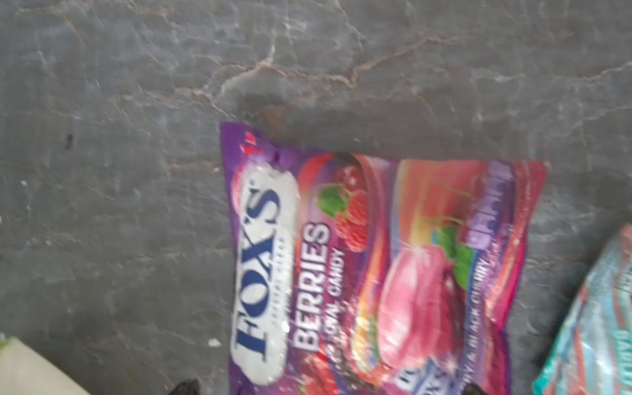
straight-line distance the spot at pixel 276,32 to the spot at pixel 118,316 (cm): 18
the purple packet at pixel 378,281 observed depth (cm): 14
